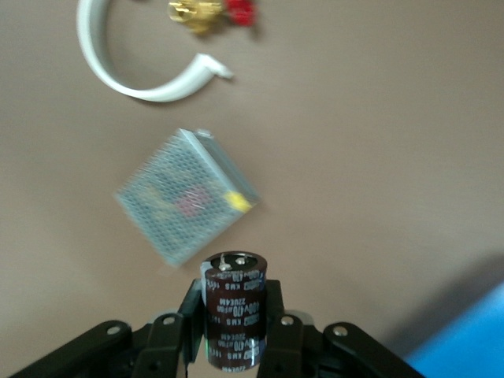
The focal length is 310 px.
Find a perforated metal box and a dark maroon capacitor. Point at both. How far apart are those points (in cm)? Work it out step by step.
Perforated metal box: at (190, 192), depth ≈ 31.1 cm
Dark maroon capacitor: at (233, 276), depth ≈ 12.7 cm
Gap across the image ≈ 6.6 cm
Depth gap = 31.1 - 12.7 = 18.4 cm
Total distance = √(gap across the image² + depth gap²) = √(6.6² + 18.4²) = 19.5 cm
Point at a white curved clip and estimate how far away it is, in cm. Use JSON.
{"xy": [93, 55], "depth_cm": 33.2}
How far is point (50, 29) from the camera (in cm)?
36.5
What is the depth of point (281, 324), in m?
0.12
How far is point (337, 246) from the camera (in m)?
0.32
